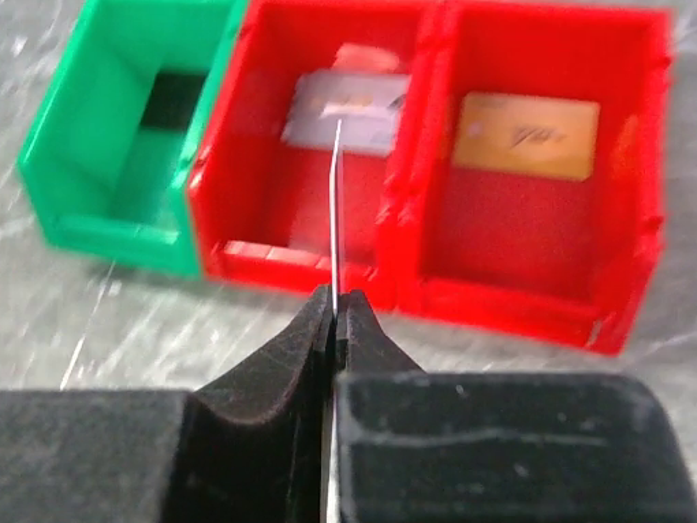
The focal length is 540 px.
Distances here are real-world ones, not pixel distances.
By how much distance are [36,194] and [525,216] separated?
30.9 centimetres

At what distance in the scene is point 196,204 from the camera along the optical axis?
0.30 metres

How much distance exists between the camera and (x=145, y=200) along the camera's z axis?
1.299ft

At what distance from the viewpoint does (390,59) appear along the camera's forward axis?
1.170ft

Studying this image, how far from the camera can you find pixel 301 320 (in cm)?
11.8

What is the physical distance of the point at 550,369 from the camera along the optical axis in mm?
315

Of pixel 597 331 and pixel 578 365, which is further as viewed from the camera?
pixel 578 365

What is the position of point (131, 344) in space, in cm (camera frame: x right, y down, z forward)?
(-14.6, 5.6, 36.8)

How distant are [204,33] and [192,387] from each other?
0.24 m

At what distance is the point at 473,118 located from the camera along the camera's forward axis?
13.91 inches

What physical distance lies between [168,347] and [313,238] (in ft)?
0.40

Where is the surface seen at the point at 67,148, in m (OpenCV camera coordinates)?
(-0.186, -0.075, 0.354)

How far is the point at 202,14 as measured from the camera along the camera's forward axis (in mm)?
355

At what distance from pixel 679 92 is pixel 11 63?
530mm

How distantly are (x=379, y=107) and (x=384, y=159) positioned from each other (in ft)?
0.13

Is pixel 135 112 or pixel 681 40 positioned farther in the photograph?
pixel 135 112

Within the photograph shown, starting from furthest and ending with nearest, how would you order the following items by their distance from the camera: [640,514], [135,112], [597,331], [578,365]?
[135,112], [578,365], [597,331], [640,514]

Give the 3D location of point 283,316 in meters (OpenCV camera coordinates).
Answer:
(-0.042, 0.035, 0.352)

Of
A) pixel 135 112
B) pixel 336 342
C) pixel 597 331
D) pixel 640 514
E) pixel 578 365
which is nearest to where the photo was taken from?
pixel 640 514

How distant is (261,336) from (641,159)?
9.52 inches

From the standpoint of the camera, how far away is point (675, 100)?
33.4 cm

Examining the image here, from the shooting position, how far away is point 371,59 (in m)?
0.36
